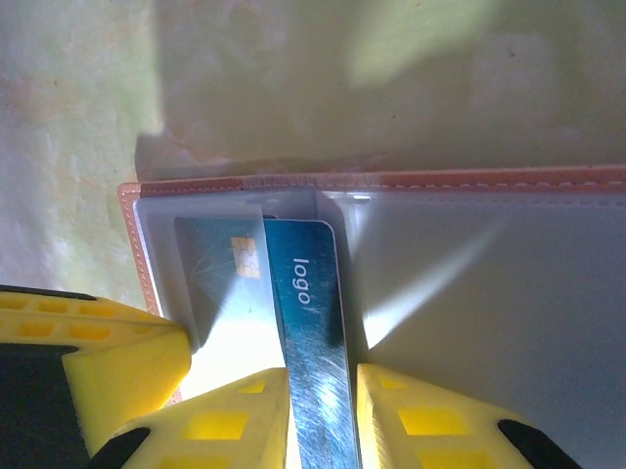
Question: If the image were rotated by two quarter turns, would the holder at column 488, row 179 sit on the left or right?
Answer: Left.

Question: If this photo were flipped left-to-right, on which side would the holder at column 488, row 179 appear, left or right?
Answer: Left.

